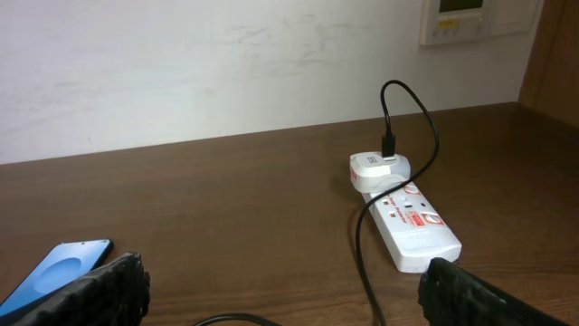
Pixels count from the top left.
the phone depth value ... 34 cm
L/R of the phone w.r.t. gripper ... left
